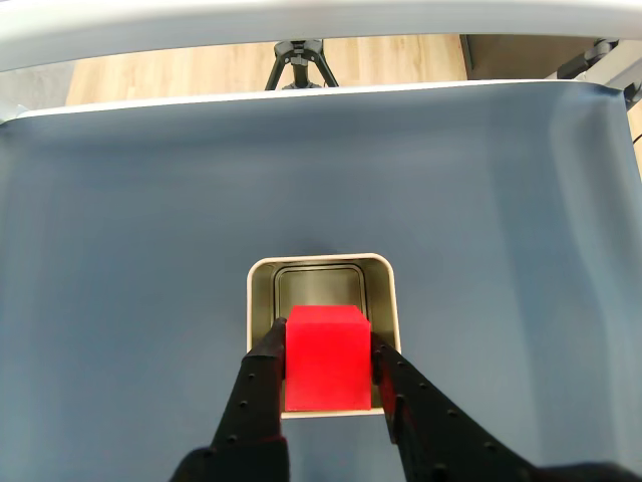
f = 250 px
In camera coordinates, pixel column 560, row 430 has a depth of 21 cm.
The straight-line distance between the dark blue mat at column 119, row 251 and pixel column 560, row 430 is 44 cm.
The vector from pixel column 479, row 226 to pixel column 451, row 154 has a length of 8 cm.
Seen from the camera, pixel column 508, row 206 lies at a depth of 25 cm.
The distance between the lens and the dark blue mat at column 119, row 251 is 24 cm.
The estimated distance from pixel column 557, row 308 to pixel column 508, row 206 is 11 cm.
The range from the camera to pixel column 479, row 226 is 24 cm.
